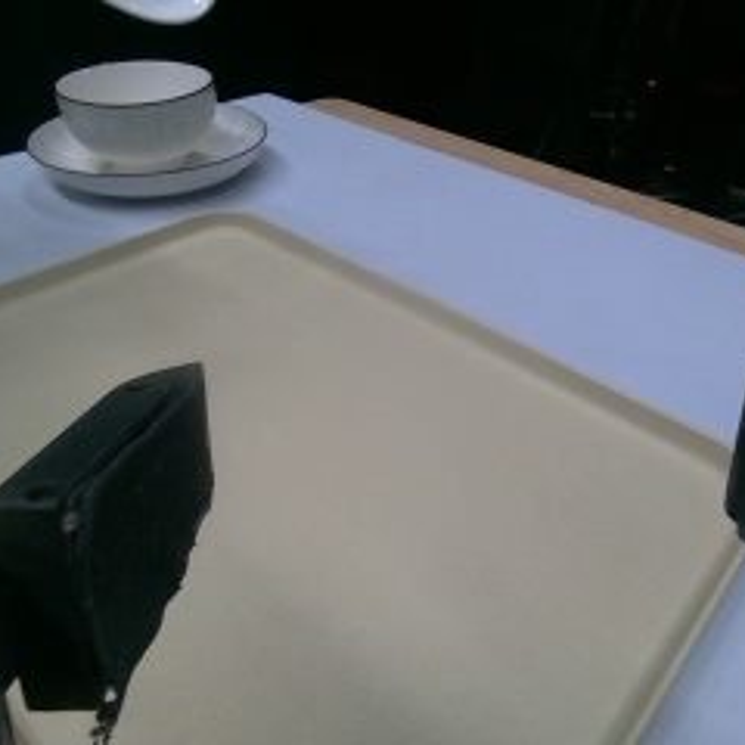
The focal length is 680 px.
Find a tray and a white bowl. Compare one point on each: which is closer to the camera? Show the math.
Tray: pixel (464, 554), depth: about 25.3 cm
White bowl: pixel (135, 107), depth: about 45.4 cm
Depths: 25.3 < 45.4
Answer: tray
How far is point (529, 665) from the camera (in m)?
0.219
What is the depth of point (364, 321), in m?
0.374
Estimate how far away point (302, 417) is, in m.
0.310
